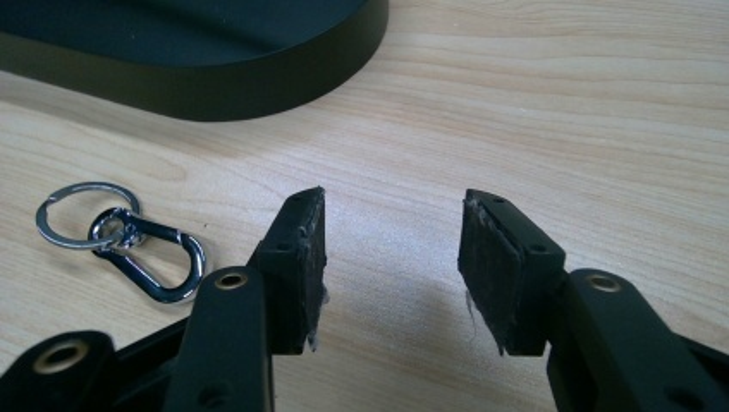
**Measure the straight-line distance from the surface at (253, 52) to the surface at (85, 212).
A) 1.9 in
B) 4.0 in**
B)

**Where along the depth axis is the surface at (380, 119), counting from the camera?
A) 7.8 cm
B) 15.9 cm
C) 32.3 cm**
B)

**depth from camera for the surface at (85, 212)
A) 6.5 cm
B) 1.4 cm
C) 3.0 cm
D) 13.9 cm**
D)

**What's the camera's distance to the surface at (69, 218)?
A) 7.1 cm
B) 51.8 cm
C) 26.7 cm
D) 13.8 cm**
D)

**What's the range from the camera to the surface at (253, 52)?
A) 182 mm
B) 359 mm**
A)

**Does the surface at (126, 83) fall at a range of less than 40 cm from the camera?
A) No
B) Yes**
B)

